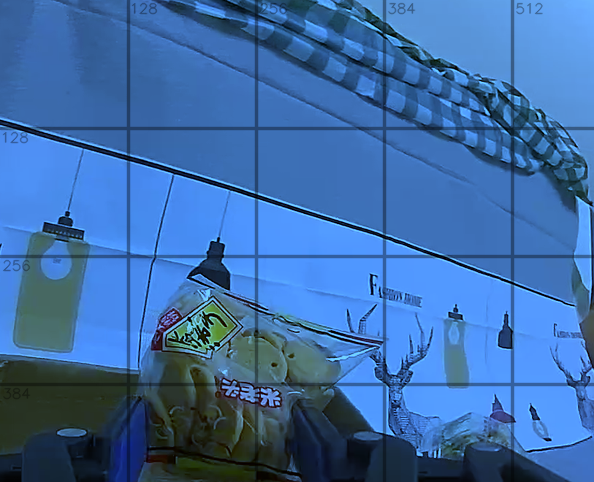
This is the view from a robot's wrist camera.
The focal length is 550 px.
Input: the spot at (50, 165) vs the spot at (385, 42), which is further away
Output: spot at (385, 42)
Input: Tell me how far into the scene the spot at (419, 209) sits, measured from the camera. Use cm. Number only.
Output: 79.2
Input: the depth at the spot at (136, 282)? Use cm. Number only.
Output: 52.6
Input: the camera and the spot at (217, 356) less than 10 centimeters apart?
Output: No
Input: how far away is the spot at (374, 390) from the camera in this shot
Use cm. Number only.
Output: 69.3
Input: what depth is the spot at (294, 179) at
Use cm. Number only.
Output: 63.8
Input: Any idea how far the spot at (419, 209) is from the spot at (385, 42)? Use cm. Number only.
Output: 24.7
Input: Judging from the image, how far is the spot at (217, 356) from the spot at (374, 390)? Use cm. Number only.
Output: 57.5
